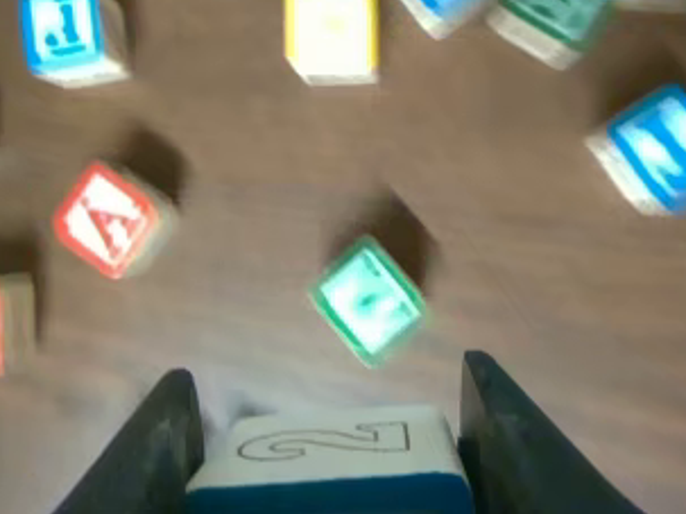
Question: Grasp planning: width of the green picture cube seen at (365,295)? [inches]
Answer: about 1.3 in

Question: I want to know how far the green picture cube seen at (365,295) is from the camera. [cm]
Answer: about 25.5 cm

